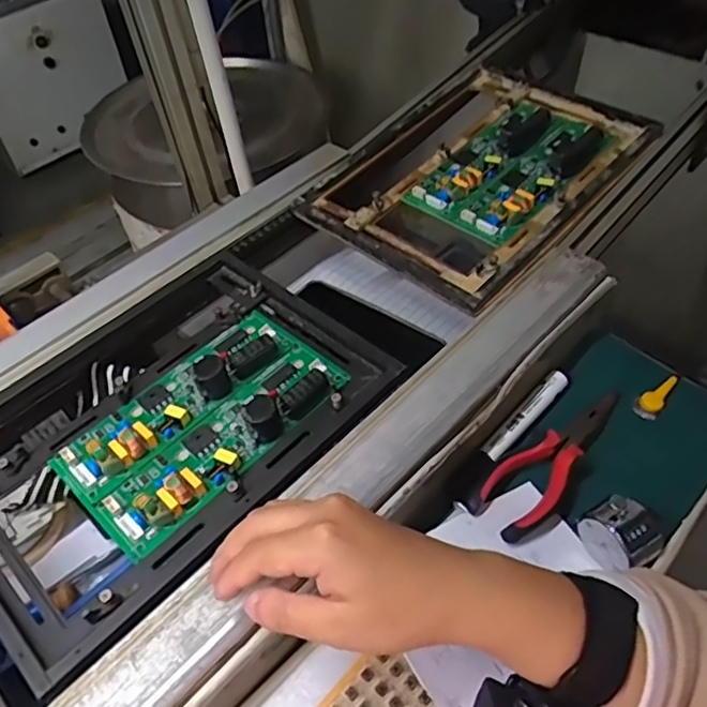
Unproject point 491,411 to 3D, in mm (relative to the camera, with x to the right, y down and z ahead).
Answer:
(97, 41, 446)

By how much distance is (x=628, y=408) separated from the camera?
20.13 inches

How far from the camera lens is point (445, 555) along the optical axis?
12.21 inches

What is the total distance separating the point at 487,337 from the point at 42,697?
1.167 feet

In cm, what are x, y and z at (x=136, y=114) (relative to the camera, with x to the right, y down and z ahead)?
(-40.4, -44.6, 118.5)

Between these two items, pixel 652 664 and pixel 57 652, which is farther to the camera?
pixel 57 652

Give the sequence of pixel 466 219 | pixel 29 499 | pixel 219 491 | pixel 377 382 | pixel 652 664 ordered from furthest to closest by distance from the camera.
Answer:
pixel 466 219
pixel 29 499
pixel 377 382
pixel 219 491
pixel 652 664

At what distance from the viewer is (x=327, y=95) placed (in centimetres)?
147.1

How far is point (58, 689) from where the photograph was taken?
342 millimetres

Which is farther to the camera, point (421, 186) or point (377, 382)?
point (421, 186)

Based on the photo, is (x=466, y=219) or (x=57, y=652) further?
(x=466, y=219)

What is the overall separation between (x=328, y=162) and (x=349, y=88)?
2.681ft

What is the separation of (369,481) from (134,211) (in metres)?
0.909

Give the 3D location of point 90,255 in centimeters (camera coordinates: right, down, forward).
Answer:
(-87.9, -32.8, 212.4)

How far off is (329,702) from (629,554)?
0.201 m

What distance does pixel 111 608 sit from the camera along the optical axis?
0.370m

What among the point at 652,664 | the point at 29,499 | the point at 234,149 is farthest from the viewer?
the point at 234,149

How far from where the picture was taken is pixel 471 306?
518 mm

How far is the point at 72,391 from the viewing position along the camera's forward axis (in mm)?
562

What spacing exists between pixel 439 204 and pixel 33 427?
0.421 metres

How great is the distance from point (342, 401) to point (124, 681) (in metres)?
0.215

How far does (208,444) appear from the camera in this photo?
1.461 feet

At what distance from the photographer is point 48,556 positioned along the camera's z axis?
1.629 ft
